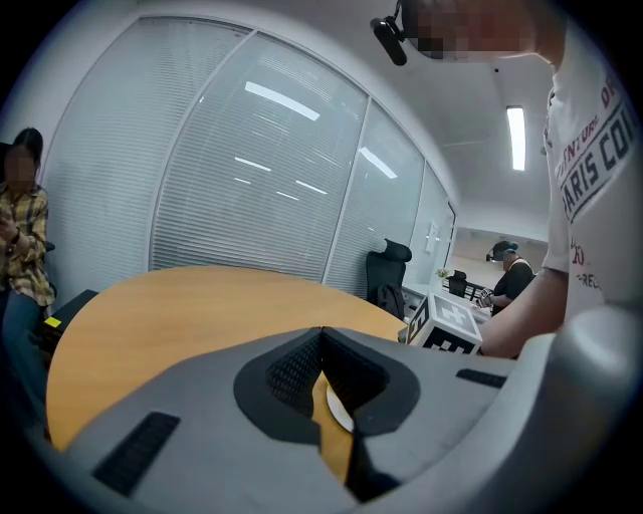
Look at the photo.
How far does the camera sit from the surface at column 443, row 178?
A) 77 inches B) 156 inches
A
Straight-line distance, the surface at column 424, row 281 to the surface at column 220, row 178?
A) 313 inches B) 527 inches C) 111 inches D) 186 inches
C
The surface at column 387, row 269 is how far from the camera?
A) 50 inches B) 74 inches
A
